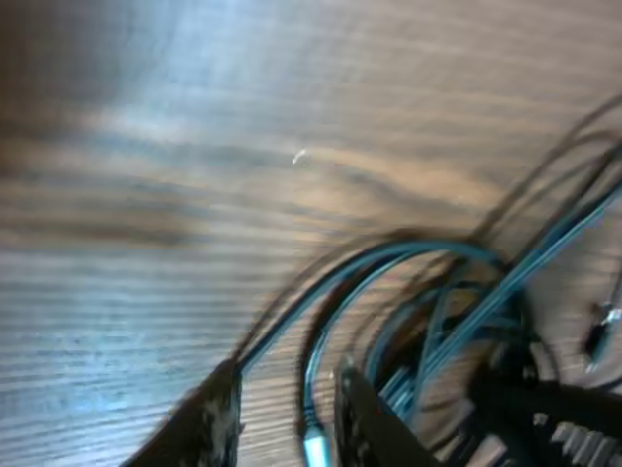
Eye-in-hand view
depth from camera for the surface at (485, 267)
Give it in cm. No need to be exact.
Approximately 18 centimeters.
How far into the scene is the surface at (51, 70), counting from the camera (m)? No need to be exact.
Approximately 0.08 meters.
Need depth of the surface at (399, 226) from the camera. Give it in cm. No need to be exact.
Approximately 15 centimeters.
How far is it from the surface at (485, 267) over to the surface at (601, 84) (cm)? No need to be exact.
Approximately 8 centimeters.
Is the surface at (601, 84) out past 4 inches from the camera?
Yes.
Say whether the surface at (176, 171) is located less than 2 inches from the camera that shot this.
No.
